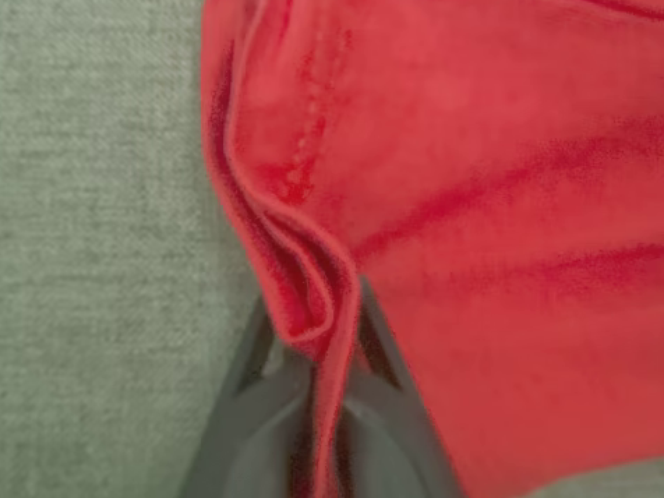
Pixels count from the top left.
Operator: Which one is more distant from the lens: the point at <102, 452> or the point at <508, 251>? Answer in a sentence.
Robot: Between the point at <102, 452> and the point at <508, 251>, the more distant from the lens is the point at <508, 251>.
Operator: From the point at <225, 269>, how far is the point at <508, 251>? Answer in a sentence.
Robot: The point at <508, 251> lies at a distance from the point at <225, 269> of about 48 mm.
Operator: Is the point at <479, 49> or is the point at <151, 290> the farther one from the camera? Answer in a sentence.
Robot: Between the point at <479, 49> and the point at <151, 290>, the object deeper in the scene is the point at <479, 49>.
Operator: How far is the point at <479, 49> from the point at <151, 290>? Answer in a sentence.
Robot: Taking depth into account, the point at <479, 49> and the point at <151, 290> are 74 mm apart.
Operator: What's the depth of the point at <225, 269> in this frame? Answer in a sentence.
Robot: The estimated depth of the point at <225, 269> from the camera is 104 mm.
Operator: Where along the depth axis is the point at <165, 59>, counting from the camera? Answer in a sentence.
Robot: Seen from the camera, the point at <165, 59> lies at a depth of 113 mm.
